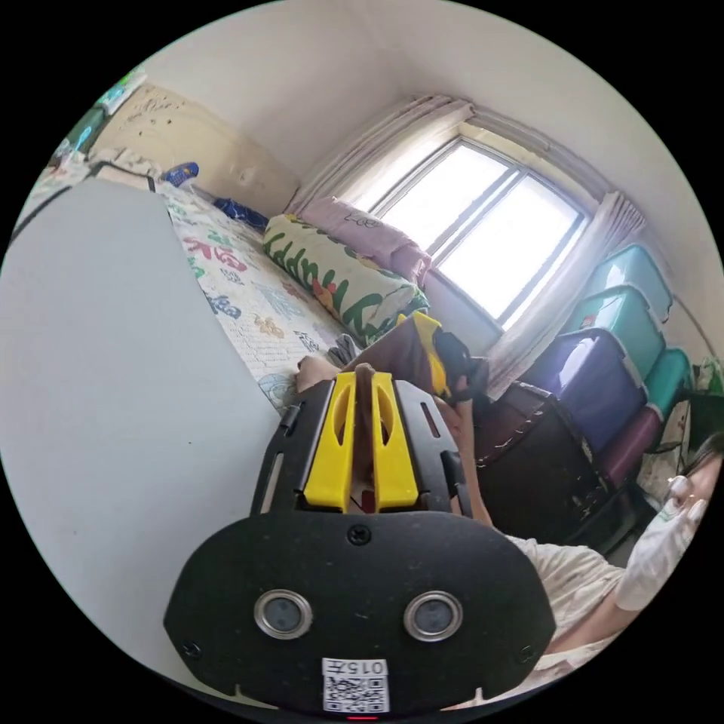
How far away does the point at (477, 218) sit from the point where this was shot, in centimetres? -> Somewhere near 213.8 cm.
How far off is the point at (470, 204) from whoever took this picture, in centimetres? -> 214.8 cm, roughly.
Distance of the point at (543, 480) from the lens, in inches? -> Its depth is about 34.5 in.
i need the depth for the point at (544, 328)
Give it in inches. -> Roughly 58.1 in from the viewpoint.
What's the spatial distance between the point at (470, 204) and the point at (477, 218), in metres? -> Roughly 0.268 m.
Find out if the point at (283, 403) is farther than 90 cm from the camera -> nope
